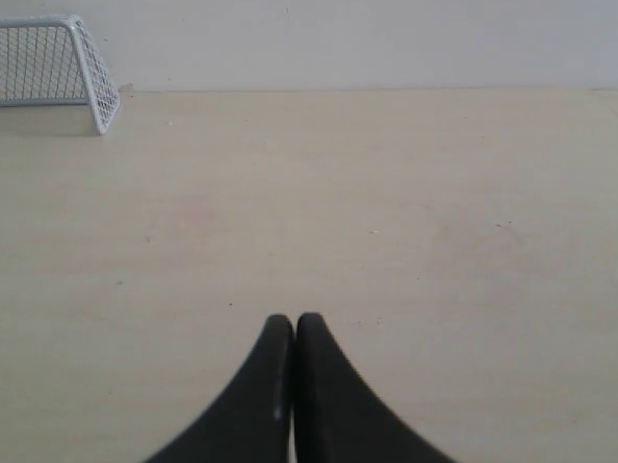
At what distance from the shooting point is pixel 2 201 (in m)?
0.473

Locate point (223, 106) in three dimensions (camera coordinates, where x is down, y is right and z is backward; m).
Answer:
(-0.158, -0.108, -0.642)

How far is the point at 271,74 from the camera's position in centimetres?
65.9

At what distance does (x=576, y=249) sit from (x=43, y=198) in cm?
46.9

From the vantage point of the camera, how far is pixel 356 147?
1.820ft

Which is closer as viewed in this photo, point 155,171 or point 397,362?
point 397,362

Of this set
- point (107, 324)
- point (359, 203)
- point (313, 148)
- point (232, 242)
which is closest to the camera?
point (107, 324)

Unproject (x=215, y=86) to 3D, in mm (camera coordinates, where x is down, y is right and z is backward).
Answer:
(-192, -123, -672)

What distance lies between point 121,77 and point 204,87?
108 mm

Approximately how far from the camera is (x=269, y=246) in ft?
1.385

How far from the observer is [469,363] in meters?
0.331

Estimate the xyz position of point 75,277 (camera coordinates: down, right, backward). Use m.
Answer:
(0.035, -0.179, -0.393)

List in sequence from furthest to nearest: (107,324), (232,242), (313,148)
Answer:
(313,148) > (232,242) > (107,324)

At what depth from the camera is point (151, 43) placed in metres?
0.633

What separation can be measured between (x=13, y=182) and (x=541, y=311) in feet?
1.582

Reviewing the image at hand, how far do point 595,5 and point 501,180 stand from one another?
0.278m

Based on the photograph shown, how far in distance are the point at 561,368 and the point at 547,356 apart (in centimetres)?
1.1

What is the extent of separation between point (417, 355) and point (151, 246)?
0.751 ft

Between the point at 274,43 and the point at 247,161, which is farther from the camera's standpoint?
the point at 274,43

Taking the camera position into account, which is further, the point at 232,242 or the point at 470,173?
the point at 470,173

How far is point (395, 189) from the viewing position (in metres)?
0.488

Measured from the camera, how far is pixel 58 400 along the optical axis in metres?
0.309

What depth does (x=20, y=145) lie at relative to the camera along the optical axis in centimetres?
56.2
